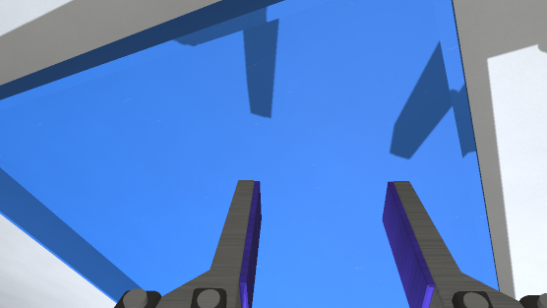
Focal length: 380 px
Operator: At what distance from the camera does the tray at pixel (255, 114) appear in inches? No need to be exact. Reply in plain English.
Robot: From where the picture was taken, the tray at pixel (255, 114) is about 5 in away.
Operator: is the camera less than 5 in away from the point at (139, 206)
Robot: nope
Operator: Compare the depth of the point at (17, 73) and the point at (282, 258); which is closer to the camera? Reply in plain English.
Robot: Measured from the camera, the closer of the point at (17, 73) and the point at (282, 258) is the point at (17, 73).
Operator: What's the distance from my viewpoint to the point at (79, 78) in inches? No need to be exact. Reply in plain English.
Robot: In camera coordinates, the point at (79, 78) has a depth of 5 in.
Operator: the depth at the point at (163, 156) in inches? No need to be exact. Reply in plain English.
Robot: The point at (163, 156) sits 7 in from the camera.
